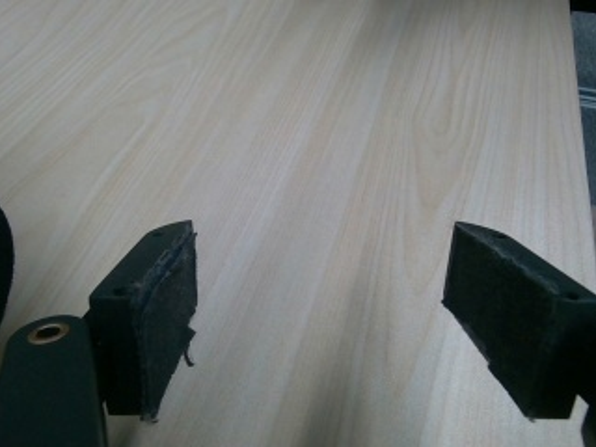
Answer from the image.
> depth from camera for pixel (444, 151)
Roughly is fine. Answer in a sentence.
In this image, the depth of pixel (444, 151) is roughly 21 cm.
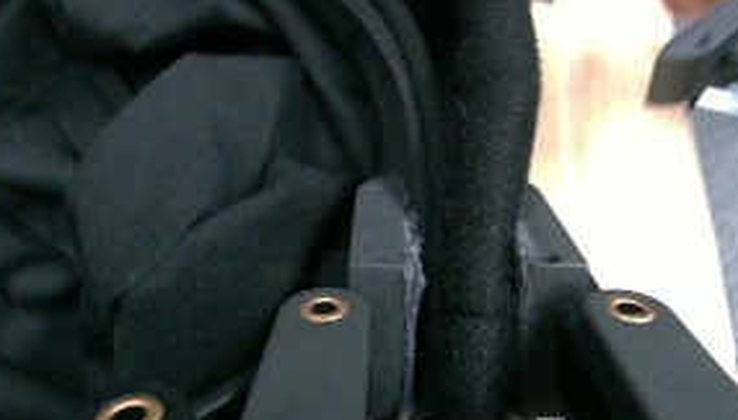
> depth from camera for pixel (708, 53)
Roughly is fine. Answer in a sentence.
In this image, the depth of pixel (708, 53) is roughly 14 cm.
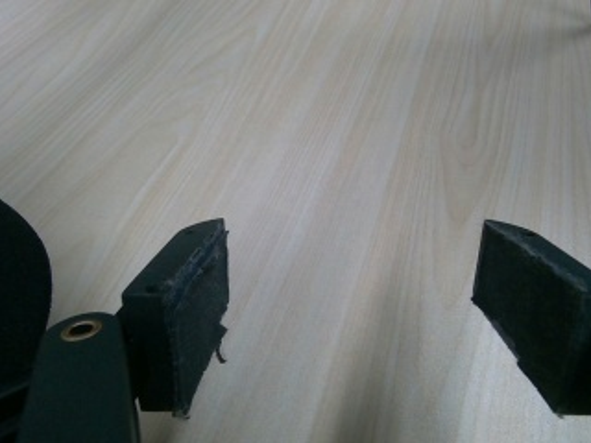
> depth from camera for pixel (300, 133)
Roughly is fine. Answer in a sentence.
In this image, the depth of pixel (300, 133) is roughly 23 cm.
